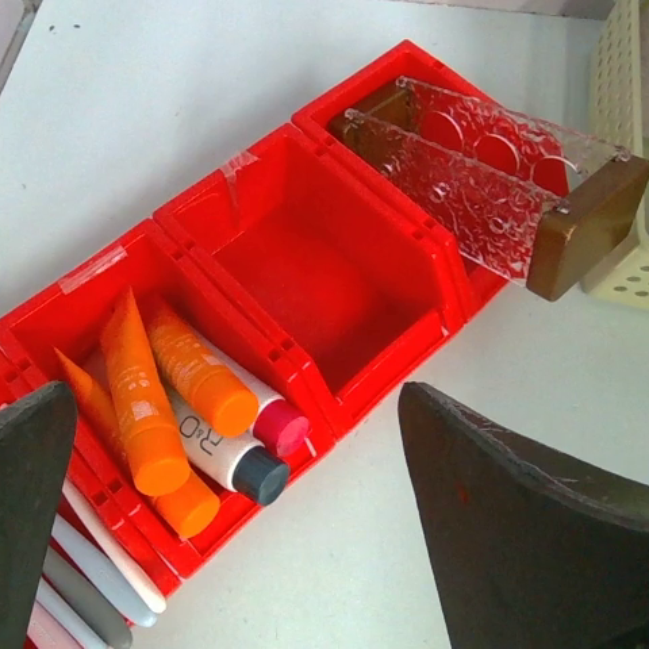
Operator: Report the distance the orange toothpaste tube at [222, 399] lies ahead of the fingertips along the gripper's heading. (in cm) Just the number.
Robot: 8.6
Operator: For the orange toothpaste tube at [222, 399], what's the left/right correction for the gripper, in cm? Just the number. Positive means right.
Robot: -0.8
